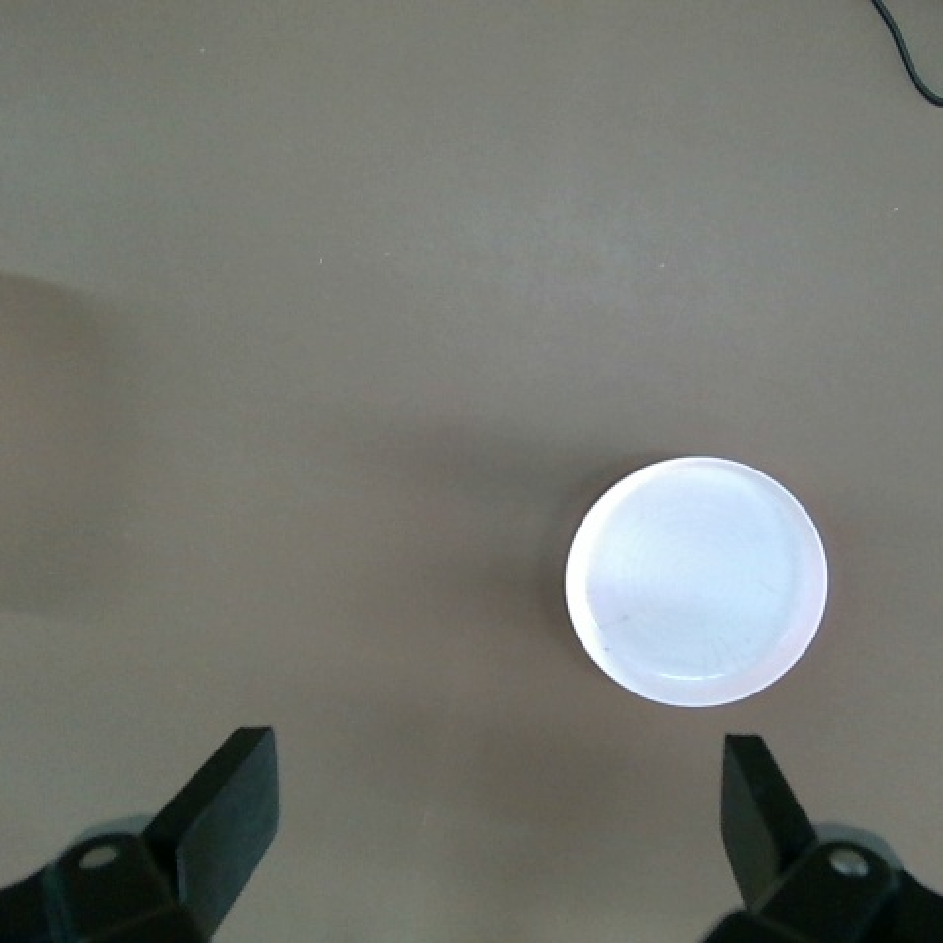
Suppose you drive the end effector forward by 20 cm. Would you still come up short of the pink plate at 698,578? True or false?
true
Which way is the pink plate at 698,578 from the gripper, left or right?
right
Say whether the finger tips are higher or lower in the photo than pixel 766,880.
higher
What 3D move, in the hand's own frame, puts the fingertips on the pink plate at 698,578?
11.8 cm right, 6.1 cm down, 38.6 cm forward
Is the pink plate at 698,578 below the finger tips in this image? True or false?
false
